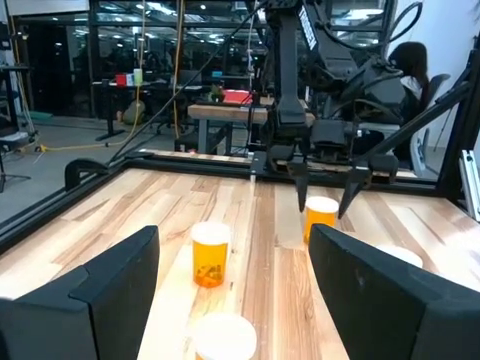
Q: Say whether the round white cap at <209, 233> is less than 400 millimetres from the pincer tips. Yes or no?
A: Yes.
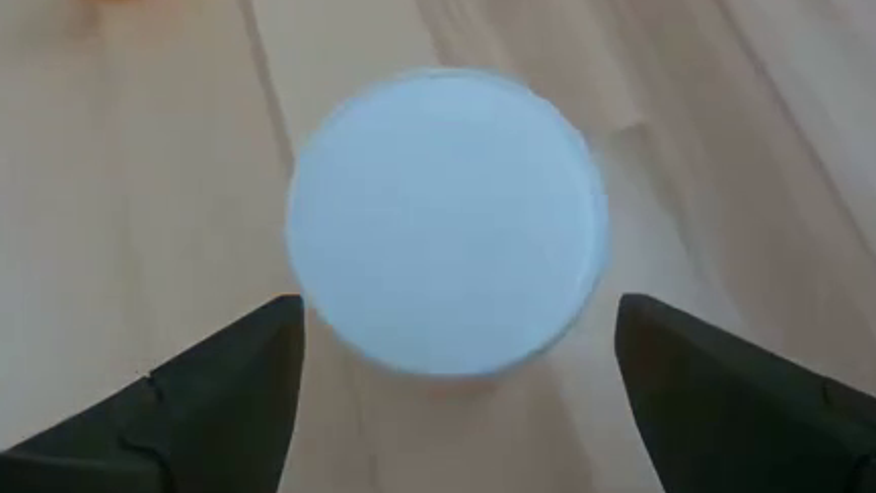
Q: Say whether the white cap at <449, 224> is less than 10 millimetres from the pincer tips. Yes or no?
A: No.
